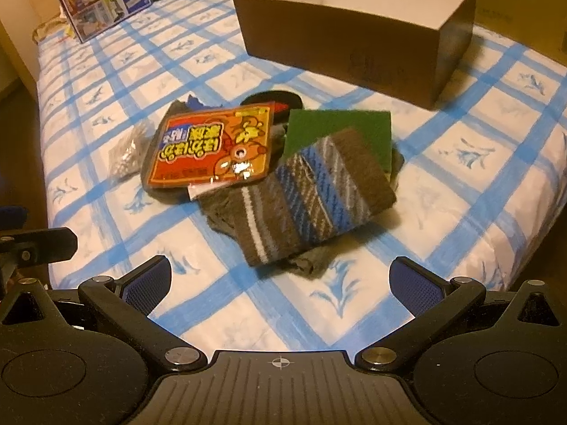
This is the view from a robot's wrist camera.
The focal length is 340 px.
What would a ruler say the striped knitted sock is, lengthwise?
147 millimeters.

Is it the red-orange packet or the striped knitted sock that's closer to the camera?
The striped knitted sock.

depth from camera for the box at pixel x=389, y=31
366 millimeters.

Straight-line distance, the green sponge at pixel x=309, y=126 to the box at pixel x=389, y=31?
160 millimeters.

